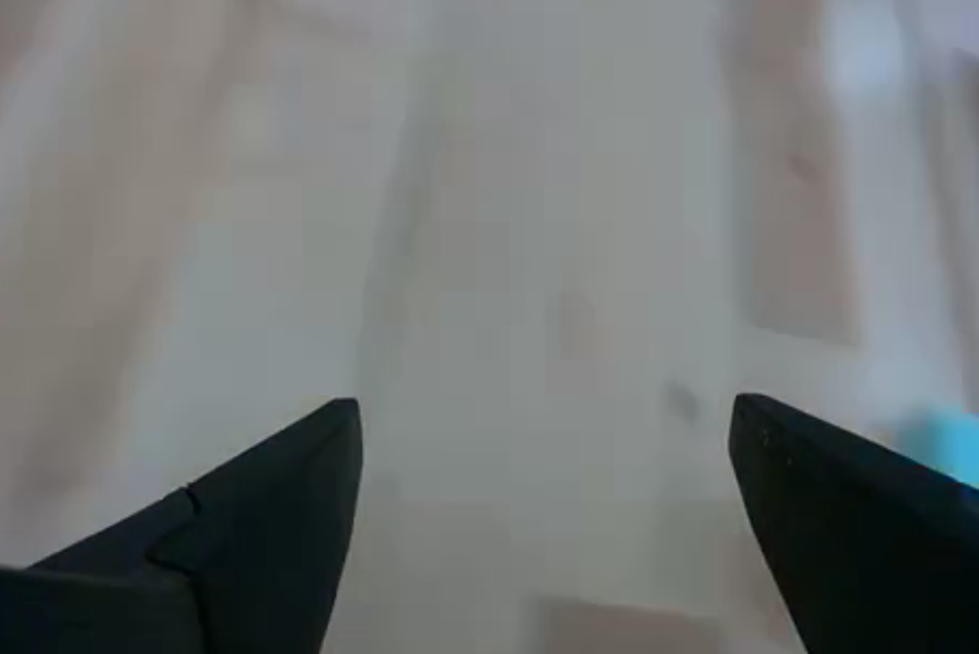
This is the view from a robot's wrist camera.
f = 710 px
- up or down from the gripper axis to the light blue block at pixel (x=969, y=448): down
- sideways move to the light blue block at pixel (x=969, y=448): right: 10.7 cm
